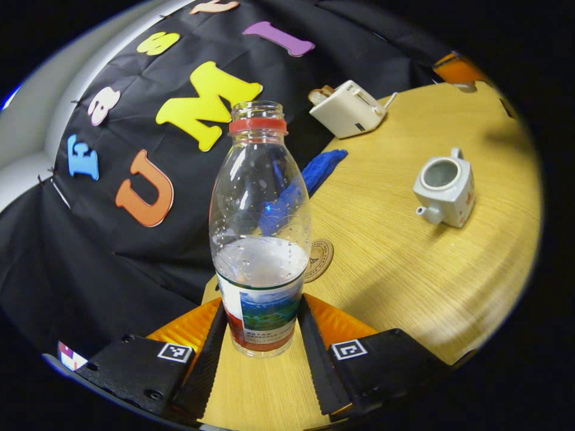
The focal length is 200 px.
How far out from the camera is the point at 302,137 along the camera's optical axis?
2.014 feet

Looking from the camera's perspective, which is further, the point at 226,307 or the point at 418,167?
the point at 418,167

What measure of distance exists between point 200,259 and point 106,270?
1.508ft

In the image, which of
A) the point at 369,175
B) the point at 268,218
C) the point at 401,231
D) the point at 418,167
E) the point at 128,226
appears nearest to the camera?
the point at 268,218

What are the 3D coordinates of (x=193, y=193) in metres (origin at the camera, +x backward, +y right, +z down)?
(-0.613, -0.330, -0.090)

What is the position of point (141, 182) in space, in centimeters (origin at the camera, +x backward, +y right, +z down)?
(-58.0, -56.7, -15.3)

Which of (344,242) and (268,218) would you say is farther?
(344,242)

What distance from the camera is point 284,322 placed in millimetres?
113

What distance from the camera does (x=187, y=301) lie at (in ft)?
2.313

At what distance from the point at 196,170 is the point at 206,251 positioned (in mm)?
365

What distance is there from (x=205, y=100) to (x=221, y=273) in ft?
2.261

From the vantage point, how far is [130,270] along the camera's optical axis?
1.968 ft

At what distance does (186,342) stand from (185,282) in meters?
0.805

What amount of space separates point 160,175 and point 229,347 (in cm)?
66.7

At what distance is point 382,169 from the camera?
1.166 feet

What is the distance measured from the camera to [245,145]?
9.2 centimetres

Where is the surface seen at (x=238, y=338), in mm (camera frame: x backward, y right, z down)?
(-116, -34, 108)

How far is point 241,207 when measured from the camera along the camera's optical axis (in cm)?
8.9

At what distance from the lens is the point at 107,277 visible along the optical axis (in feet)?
1.617

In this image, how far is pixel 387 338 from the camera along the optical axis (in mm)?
67

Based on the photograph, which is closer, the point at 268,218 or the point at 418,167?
the point at 268,218

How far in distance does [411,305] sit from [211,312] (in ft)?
0.596

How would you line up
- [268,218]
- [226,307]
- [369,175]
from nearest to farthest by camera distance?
1. [268,218]
2. [226,307]
3. [369,175]
